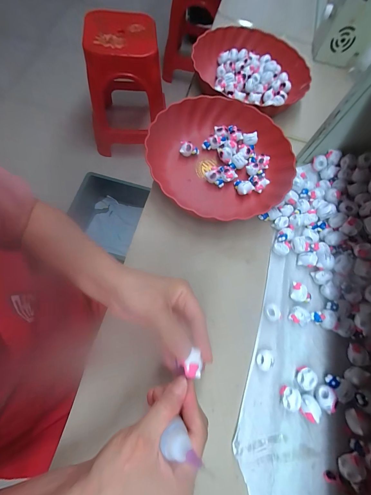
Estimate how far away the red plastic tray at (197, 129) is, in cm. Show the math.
Opposite edges: (145, 158), (295, 158)
Actual size ≈ 25.8 cm
Apparent size = 295 − 145 = 150 px
Focal length ≈ 220 px
Depth = focal length × actual size / apparent size = 220 × 25.8 / 150 = 37.8 cm
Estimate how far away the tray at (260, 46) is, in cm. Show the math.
Opposite edges: (192, 47), (310, 87)
Actual size ≈ 26.4 cm
Apparent size = √((310 − 192)² + (87 − 47)²) = 125 px
Depth = focal length × actual size / apparent size = 220 × 26.4 / 125 = 46.5 cm
